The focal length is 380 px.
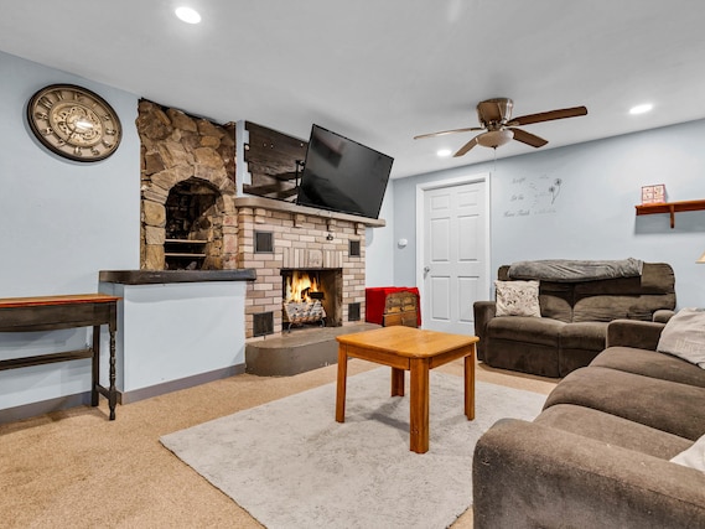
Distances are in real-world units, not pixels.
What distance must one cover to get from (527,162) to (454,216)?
1110 millimetres

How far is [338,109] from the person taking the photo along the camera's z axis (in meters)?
3.30

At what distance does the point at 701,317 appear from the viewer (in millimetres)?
2023

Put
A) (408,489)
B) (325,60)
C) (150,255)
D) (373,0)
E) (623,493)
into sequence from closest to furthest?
(623,493)
(408,489)
(373,0)
(325,60)
(150,255)

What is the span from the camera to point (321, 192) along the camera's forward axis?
12.7 ft

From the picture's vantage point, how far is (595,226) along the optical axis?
3.91 metres

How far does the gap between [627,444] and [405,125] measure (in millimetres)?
3142

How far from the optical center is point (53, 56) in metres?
2.51

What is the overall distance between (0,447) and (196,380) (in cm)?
118

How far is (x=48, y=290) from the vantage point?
2.62 metres

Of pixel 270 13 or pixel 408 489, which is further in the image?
pixel 270 13

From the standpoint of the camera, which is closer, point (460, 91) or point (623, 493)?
point (623, 493)

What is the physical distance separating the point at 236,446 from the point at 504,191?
399 cm

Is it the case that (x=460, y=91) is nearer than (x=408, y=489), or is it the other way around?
(x=408, y=489)

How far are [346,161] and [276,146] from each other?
0.72 m

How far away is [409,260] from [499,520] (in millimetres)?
4794

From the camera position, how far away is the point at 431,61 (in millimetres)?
2471

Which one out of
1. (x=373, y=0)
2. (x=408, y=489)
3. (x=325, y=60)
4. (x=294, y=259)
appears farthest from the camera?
(x=294, y=259)

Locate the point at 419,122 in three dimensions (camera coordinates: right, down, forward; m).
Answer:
(0.63, -1.33, 3.53)

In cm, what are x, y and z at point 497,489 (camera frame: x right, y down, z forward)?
(32, 50, 83)

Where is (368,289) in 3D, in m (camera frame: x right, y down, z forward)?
(0.21, 0.32, 4.88)

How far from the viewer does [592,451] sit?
30.3 inches

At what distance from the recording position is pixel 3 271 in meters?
2.45
